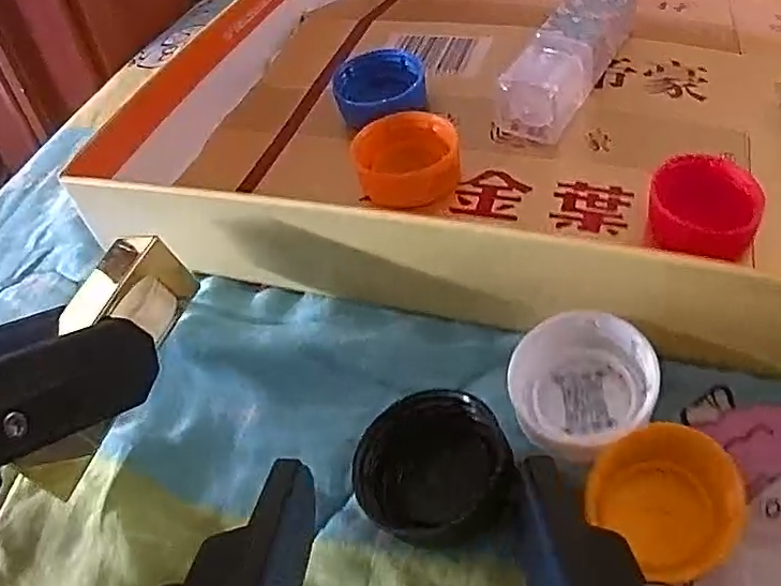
[request] On the image's horizontal axis, does the white cap near (583, 377) fall left or right of the blue cap near (374, 81)?
[reply] Right
[request] Which way in the image, up or down, should the robot move the orange cap near (666, 487) to put it at the white cap near (583, 377)?
[reply] Up
[request] I'm trying to figure out the layout here. Is the orange cap near (666, 487) on the left or the right of the blue cap near (374, 81) in the photo?
[reply] Right
[request] If the gripper picked up the orange cap near (666, 487), would it bring it closer to the camera or farther from the camera to place it at the blue cap near (374, 81)?
[reply] Farther
[request] The blue cap near (374, 81) is fixed in place. Closer to the camera or farther from it: which way does the black bottle cap near (434, 464) have to go to reach it?
[reply] Farther
